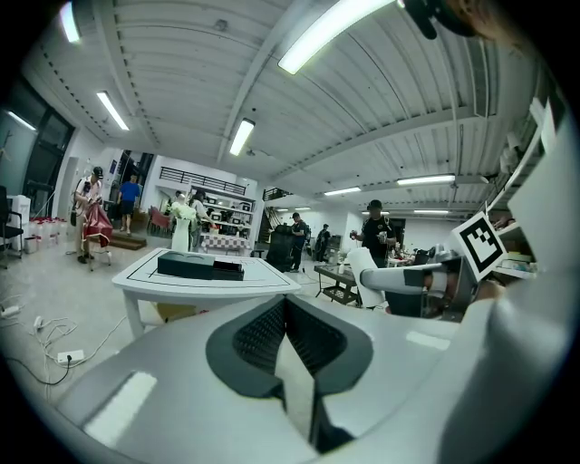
When the spot at (360, 269) and the spot at (284, 249) are compared by distance to the camera, the closer is the spot at (360, 269).
The spot at (306, 284) sits 2.9 meters from the camera.
Along the camera's viewing axis, the spot at (327, 275) is 1.7 meters out.
Taking the spot at (252, 267) as the reference, the spot at (313, 151) is farther away by 2.0 meters.
